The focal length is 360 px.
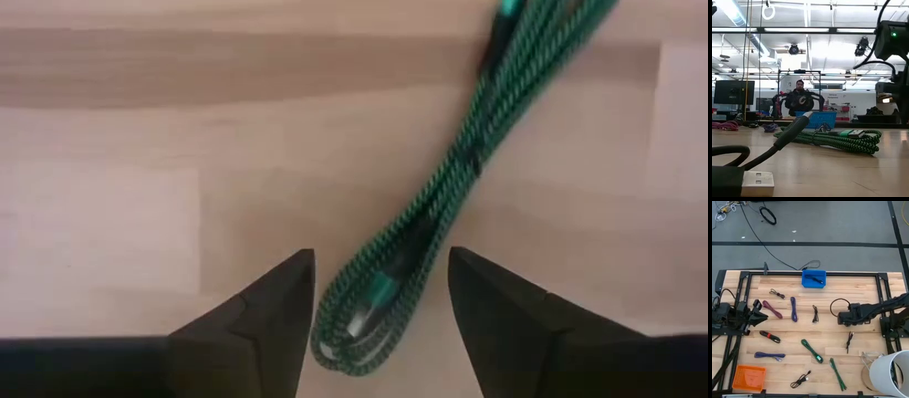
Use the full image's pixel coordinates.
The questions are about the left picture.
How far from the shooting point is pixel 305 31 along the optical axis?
0.391ft

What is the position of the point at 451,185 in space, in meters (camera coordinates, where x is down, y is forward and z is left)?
(-0.005, 0.115, -0.032)

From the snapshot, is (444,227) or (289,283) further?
(444,227)

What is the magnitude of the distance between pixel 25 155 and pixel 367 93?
12.7 cm

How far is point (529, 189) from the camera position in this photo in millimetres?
119

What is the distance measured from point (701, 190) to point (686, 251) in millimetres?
20

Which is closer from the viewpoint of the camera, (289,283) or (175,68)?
(289,283)

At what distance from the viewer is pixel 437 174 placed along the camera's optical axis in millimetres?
116

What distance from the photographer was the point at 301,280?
82mm

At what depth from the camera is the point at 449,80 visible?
11.7 cm

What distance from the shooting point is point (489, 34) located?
0.375 ft

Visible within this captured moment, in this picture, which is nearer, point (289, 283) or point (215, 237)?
point (289, 283)

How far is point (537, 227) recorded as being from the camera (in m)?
0.120

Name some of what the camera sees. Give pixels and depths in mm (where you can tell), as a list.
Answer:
- green braided cable (444,200)
- counter (111,166): 129 mm

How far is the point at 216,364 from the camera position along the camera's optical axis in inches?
1.65

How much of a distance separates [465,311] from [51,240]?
0.149m

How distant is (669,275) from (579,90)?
2.70 inches

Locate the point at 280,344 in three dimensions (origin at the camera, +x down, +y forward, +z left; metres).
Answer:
(0.027, 0.068, 0.014)
